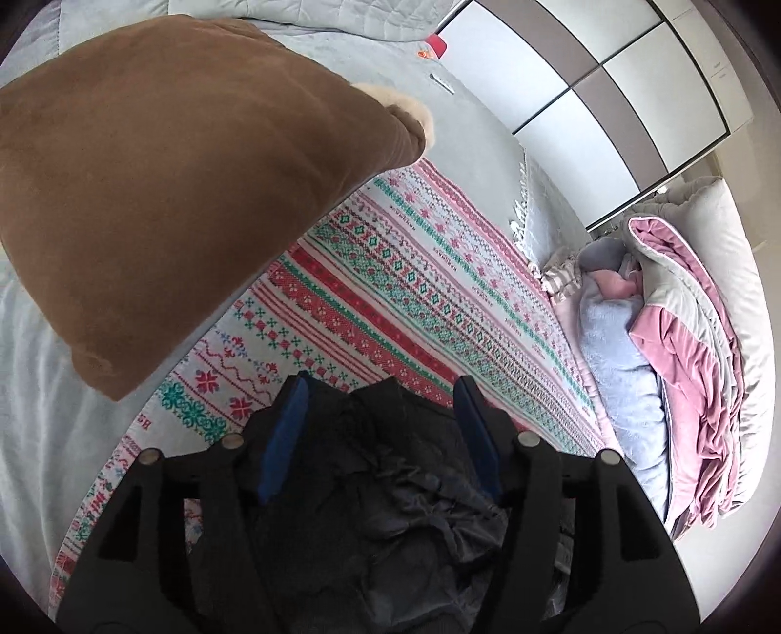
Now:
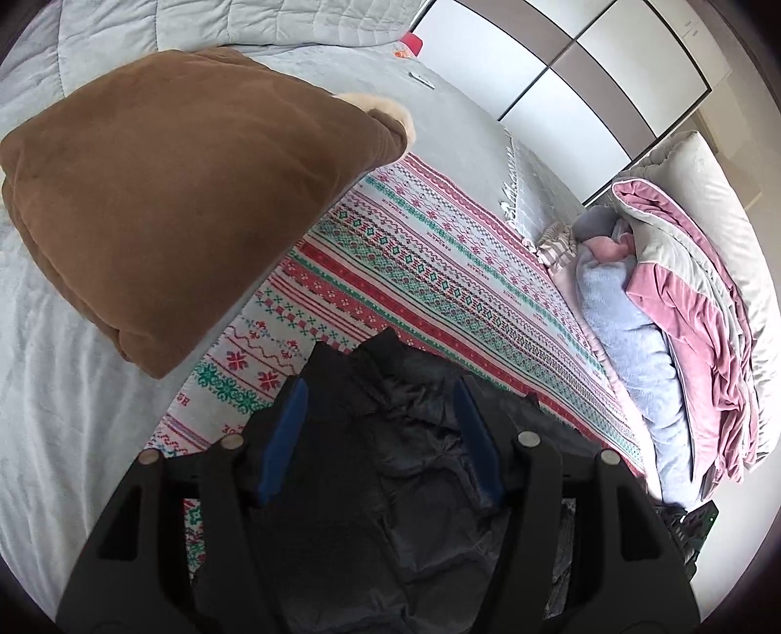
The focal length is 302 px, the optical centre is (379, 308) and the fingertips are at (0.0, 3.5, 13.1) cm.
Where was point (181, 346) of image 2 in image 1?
[148, 358]
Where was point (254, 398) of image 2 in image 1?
[223, 427]
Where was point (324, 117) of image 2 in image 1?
[339, 107]
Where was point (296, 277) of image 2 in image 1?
[283, 288]
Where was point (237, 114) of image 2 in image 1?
[240, 93]
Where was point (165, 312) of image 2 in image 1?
[132, 316]
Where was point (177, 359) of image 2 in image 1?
[142, 374]
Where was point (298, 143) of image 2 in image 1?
[306, 133]
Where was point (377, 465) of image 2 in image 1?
[359, 529]
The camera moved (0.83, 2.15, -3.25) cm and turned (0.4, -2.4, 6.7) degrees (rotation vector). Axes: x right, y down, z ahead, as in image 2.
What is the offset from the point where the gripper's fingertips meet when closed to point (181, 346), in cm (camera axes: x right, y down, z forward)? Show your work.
Match in image 1: (148, 358)
Lens distortion: too large to triangulate
Estimated depth ≈ 15.3 cm
Right of the camera ≈ -12.0 cm
Down from the camera ≈ 2.3 cm
From the fingertips = (right, down, depth) − fingertips = (-12.0, 2.3, 15.3) − (0.0, 3.5, 13.1) = (-12.0, -1.2, 2.2) cm
If I closed now, would that point be between the fingertips? no
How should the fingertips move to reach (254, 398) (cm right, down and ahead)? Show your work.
Match in image 1: (223, 427)
Lens distortion: too large to triangulate
Estimated depth ≈ 19.6 cm
Right of the camera ≈ -9.0 cm
Down from the camera ≈ 6.5 cm
From the fingertips = (right, down, depth) − fingertips = (-9.0, 6.5, 19.6) − (0.0, 3.5, 13.1) = (-9.0, 3.0, 6.5) cm
If I closed now, would that point be between the fingertips? no
